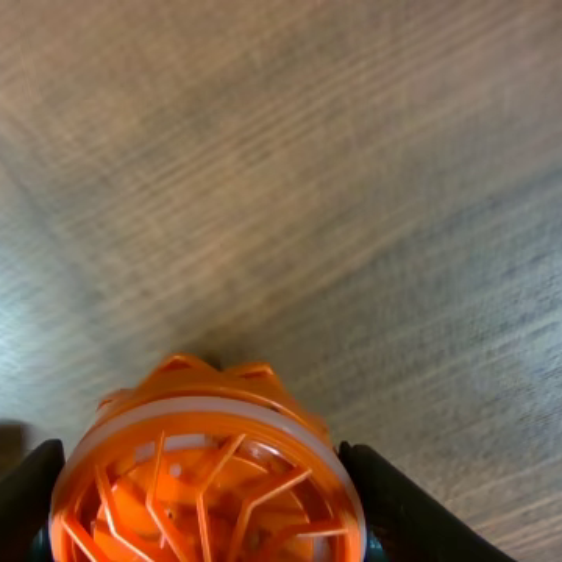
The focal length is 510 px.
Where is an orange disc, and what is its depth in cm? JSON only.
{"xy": [205, 478], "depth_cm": 7.8}
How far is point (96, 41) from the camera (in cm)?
10.9
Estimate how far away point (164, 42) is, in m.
0.108
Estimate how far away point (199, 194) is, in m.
0.114
